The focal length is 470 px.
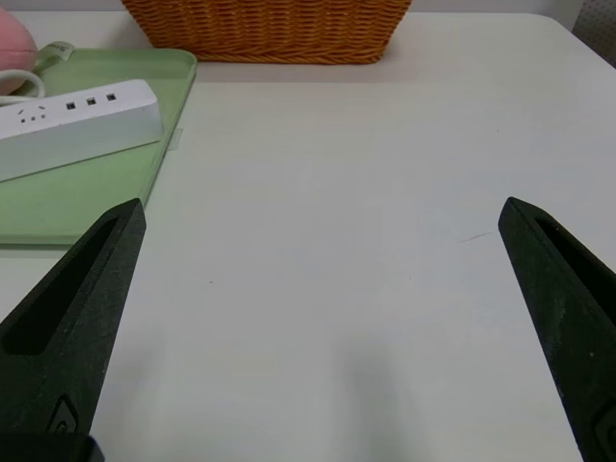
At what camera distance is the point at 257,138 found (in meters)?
0.343

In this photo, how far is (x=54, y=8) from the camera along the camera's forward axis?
563 millimetres

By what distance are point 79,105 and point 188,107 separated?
9.2cm

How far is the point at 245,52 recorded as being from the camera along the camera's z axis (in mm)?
441

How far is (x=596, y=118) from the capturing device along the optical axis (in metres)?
0.379

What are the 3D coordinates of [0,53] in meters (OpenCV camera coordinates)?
(-0.238, -0.138, 0.345)

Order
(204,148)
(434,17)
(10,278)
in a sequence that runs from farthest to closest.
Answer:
1. (434,17)
2. (204,148)
3. (10,278)

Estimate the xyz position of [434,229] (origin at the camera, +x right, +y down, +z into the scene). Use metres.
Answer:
(0.072, -0.001, 0.273)

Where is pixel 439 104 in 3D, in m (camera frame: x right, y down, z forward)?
(0.108, -0.104, 0.390)

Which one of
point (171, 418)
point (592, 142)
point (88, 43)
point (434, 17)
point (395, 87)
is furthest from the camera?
point (434, 17)

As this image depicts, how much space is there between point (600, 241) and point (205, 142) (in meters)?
0.258

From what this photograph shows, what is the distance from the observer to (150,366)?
0.200 meters

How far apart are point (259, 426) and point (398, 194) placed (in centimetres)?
17.0

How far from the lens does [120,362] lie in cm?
20.0

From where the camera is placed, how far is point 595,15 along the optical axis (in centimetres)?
90.2

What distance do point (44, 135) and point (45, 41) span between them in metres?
0.260

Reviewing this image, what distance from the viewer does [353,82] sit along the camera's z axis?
418mm

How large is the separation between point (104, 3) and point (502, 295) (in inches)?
22.56

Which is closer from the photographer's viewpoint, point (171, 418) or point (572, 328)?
point (572, 328)

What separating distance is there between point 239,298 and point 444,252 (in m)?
0.115

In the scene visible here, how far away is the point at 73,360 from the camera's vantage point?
76 mm

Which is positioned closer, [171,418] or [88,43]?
[171,418]

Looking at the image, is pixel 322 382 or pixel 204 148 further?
pixel 204 148
